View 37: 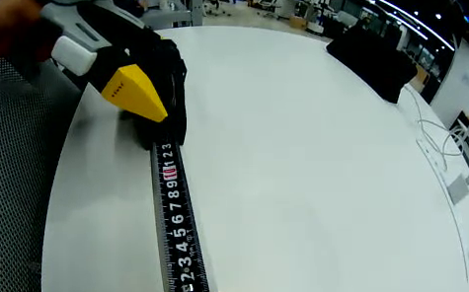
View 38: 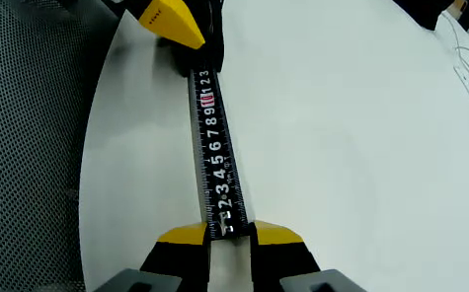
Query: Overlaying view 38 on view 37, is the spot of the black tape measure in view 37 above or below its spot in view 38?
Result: below
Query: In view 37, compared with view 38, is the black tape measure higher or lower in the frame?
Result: lower
